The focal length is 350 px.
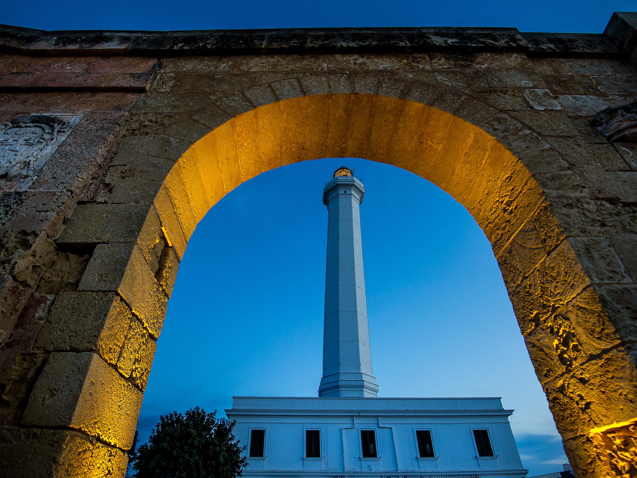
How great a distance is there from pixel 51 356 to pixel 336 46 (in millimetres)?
2895

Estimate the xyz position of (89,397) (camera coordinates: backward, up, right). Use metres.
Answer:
(-1.42, -0.64, -0.93)

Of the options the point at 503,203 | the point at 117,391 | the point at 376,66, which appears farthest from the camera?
the point at 376,66

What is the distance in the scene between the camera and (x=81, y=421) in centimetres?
138

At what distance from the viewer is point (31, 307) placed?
167 cm

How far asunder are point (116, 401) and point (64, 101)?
7.43 ft

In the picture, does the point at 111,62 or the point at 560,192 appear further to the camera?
the point at 111,62

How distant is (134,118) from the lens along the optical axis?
8.29 feet

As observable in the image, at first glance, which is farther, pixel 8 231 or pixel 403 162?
pixel 403 162

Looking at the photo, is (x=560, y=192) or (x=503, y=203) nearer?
(x=560, y=192)

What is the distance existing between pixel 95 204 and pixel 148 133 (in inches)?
26.7

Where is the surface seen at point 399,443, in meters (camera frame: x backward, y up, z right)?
(-12.91, -7.49, 2.99)

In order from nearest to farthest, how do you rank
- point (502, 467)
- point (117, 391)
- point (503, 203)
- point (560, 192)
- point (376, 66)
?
point (117, 391)
point (560, 192)
point (503, 203)
point (376, 66)
point (502, 467)

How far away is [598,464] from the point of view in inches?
62.9

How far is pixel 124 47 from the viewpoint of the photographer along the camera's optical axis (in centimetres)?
295

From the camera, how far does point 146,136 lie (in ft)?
7.93

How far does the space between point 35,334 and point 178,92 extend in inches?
76.5

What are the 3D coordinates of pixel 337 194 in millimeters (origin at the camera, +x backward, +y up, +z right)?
(-20575, 2592, 1091)

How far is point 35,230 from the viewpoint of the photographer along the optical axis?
5.90ft

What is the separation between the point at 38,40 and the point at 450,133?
11.6 feet

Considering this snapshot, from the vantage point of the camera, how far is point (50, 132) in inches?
93.3

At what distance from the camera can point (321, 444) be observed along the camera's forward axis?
12714 millimetres

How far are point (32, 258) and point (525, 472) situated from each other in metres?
16.6
